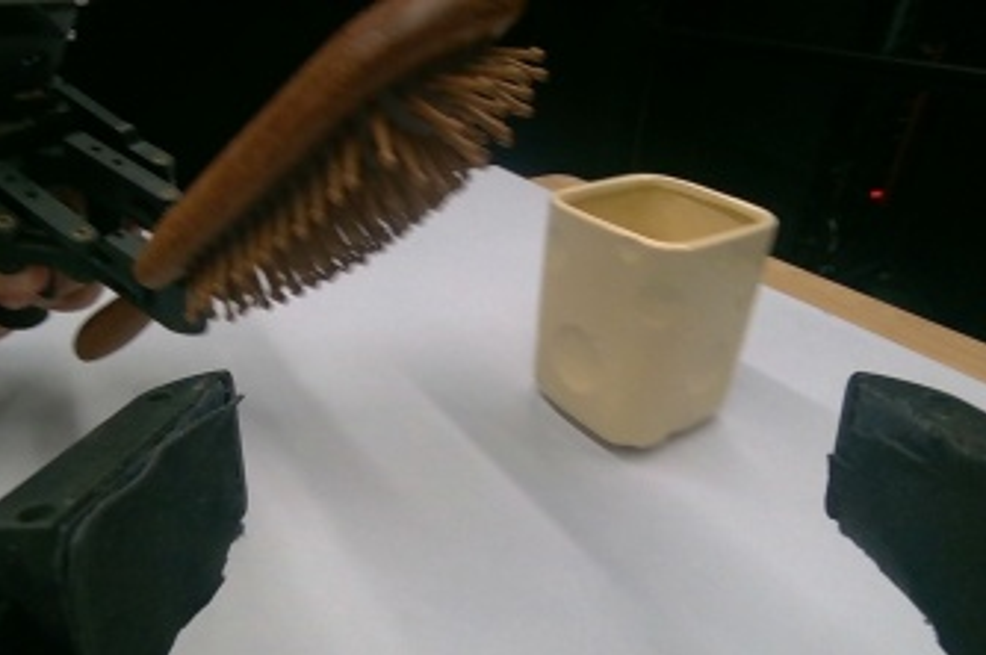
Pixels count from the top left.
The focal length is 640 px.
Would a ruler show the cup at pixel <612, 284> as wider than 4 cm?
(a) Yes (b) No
(a) Yes

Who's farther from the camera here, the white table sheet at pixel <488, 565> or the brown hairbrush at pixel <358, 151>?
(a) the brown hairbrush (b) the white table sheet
(b) the white table sheet

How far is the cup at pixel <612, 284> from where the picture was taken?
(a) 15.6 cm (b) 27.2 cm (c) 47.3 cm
(b) 27.2 cm

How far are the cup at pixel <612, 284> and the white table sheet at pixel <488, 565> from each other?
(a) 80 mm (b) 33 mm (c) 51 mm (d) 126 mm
(d) 126 mm

